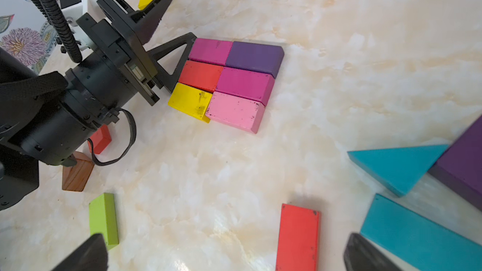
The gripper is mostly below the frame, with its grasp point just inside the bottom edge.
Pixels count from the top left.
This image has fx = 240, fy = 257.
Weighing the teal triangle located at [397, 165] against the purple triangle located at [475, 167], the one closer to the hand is the teal triangle.
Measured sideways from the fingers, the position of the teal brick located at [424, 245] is thirteen centimetres right.
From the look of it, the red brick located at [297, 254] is nineteen centimetres from the camera.
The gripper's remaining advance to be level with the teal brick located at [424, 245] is four centimetres.
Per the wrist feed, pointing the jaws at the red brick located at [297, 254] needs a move down.
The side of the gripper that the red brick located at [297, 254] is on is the right.
